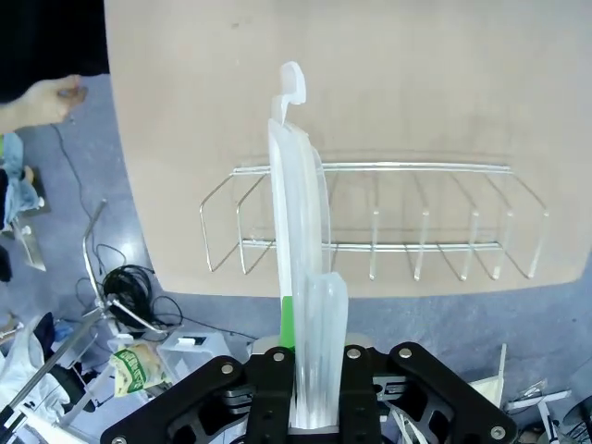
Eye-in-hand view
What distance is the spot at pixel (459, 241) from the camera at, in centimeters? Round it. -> 35 cm
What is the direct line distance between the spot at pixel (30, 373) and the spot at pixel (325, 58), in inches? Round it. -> 92 in
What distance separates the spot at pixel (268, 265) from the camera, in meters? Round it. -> 0.40 m
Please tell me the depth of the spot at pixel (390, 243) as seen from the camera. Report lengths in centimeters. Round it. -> 36 cm
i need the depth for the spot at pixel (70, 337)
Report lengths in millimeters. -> 1349 mm
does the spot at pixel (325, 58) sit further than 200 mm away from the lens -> yes
